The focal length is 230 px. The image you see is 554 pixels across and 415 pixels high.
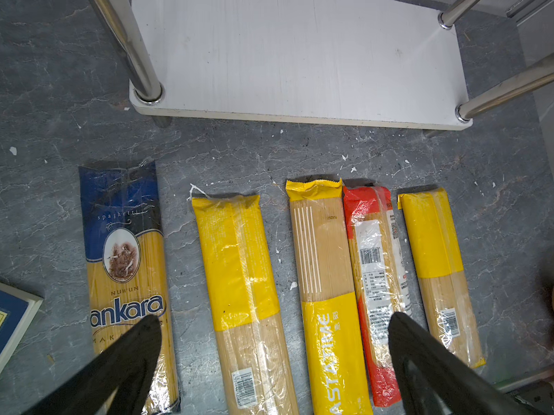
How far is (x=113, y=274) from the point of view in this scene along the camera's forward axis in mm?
257

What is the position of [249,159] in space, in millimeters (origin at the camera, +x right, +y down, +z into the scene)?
(-41, -67, 340)

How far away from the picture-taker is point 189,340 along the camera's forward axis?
295 mm

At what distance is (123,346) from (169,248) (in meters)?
0.241

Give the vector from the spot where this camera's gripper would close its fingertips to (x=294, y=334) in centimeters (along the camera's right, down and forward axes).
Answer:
(2.6, 11.7, 23.2)

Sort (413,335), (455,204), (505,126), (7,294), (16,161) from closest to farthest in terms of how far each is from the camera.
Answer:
(413,335) < (7,294) < (16,161) < (455,204) < (505,126)

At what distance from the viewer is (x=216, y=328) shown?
0.952 feet

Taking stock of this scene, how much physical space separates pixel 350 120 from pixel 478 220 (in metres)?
0.333

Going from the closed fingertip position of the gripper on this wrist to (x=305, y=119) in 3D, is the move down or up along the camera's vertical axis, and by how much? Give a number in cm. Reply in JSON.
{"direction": "up", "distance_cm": 15.7}

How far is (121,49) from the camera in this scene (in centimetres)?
18.1

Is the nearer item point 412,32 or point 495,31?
point 412,32

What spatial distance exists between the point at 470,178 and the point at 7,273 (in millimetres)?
709

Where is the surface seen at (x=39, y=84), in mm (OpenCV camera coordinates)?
(-297, -144, 282)

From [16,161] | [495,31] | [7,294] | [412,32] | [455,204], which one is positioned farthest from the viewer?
[495,31]

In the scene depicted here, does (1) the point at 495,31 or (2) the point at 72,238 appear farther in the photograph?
(1) the point at 495,31

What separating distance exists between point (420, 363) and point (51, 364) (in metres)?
0.361

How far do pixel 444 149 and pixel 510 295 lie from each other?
279 mm

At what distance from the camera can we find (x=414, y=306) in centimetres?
38.3

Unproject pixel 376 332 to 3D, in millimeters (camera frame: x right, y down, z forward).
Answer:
(139, 163, 333)

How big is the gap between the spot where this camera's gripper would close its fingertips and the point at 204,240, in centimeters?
21.7

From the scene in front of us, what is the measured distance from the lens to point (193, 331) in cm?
29.7

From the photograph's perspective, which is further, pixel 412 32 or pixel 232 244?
pixel 412 32

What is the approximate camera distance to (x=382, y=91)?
0.337 m

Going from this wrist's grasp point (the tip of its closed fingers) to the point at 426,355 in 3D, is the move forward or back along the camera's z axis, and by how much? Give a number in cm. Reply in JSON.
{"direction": "back", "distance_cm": 2.1}

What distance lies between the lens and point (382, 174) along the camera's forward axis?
1.308 feet

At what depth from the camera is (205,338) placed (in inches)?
11.79

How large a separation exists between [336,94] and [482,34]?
1.591 feet
